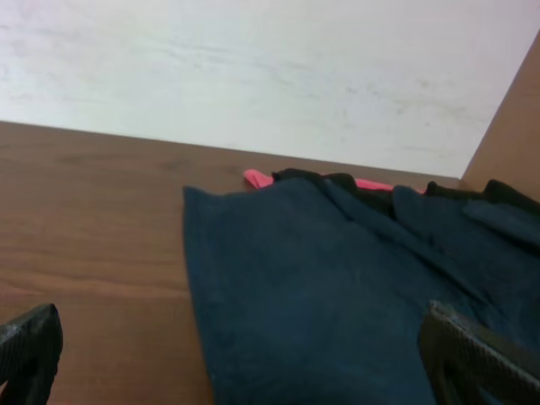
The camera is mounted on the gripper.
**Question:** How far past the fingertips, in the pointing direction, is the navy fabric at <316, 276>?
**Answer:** 22.1 centimetres.

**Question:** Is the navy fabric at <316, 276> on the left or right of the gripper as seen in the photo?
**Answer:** Right.

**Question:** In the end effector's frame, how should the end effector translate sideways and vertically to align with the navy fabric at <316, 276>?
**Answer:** 7.5 centimetres right; 14.3 centimetres down.

